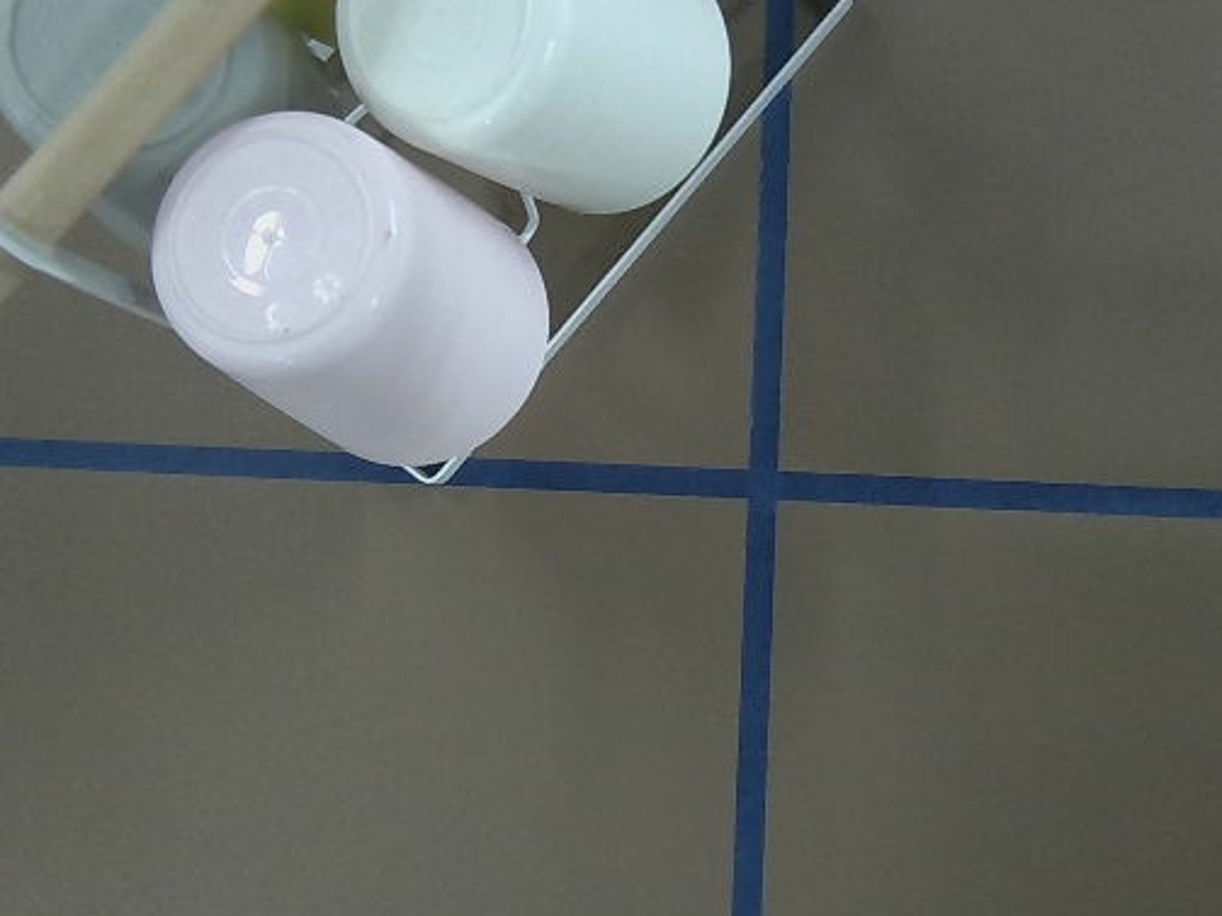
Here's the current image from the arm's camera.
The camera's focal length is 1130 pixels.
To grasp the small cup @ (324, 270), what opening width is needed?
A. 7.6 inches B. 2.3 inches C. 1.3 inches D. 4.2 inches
B
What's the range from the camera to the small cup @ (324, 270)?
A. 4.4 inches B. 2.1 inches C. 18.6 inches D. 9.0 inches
D
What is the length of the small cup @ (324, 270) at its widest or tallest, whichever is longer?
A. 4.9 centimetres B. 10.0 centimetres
B
